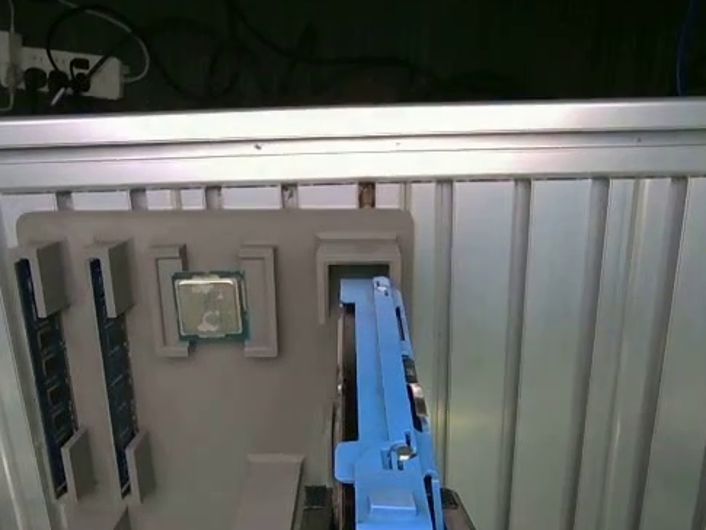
For the disk located at (379,399) and the grey holder tray located at (249,415), whose distance to the camera is larger? grey holder tray
The processor chip located at (207,306) is less than 37 cm from camera, true? Reply YES or NO. YES
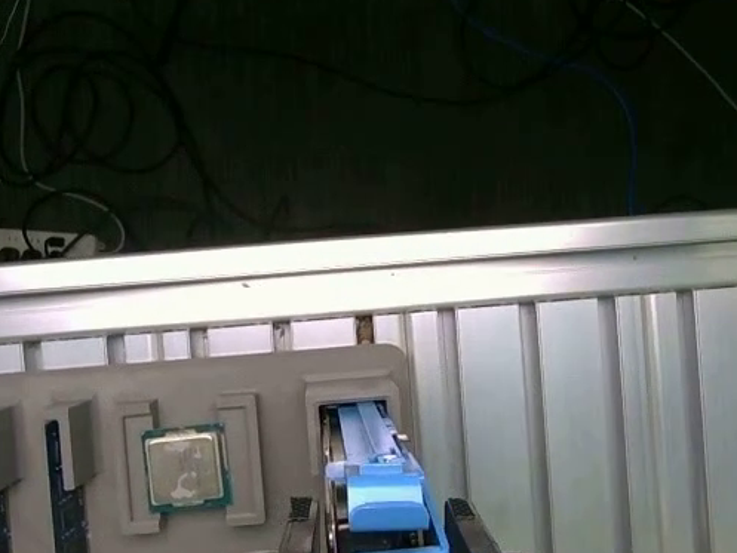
For the processor chip located at (186,467) and the disk located at (383,501), whose distance to the camera is larger? processor chip
The grey holder tray located at (177,393) is less than 40 cm from camera, true? Reply YES or NO. YES
